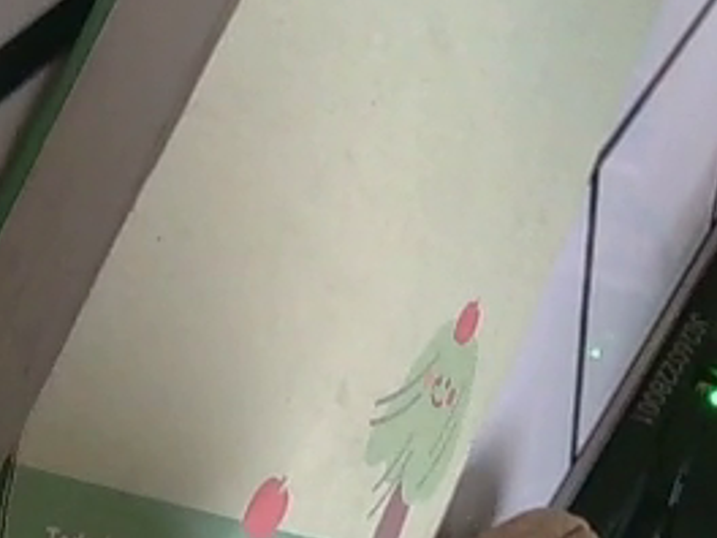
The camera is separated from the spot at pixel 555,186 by 15 cm.
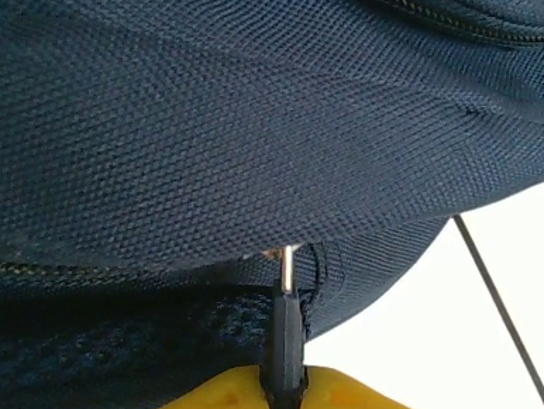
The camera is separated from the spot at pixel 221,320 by 10 cm.
